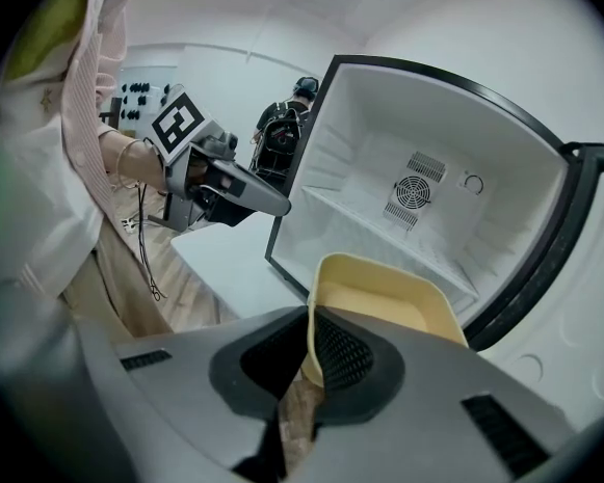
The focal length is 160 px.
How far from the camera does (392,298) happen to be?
0.545 ft

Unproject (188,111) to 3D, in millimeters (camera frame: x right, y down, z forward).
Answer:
(-114, -124, 107)

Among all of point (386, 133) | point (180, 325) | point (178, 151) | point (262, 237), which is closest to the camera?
point (178, 151)

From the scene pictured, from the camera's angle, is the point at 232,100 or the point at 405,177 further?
the point at 232,100

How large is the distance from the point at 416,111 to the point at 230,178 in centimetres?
33.5

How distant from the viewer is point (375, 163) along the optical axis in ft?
1.182

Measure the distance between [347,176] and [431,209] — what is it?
23.8cm

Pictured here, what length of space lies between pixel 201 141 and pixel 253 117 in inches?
92.74

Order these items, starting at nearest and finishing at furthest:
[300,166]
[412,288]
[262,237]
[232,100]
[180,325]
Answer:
1. [412,288]
2. [300,166]
3. [262,237]
4. [180,325]
5. [232,100]

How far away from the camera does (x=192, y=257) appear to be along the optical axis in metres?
0.342

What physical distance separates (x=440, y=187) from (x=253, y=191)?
1.316 feet

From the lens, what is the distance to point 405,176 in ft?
1.054

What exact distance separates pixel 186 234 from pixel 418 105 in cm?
60.0

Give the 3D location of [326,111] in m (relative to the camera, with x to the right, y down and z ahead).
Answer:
(0.039, -0.222, 0.216)

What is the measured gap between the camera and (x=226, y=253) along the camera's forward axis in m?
0.391

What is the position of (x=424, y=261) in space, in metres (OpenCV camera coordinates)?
(0.184, 0.032, 0.196)

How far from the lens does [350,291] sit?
167 mm

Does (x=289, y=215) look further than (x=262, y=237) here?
No

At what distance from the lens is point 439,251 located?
0.303 meters

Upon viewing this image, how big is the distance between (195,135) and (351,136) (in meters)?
0.322

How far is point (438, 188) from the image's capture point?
0.920 ft

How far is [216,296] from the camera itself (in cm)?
30.0

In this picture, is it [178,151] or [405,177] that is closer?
[178,151]
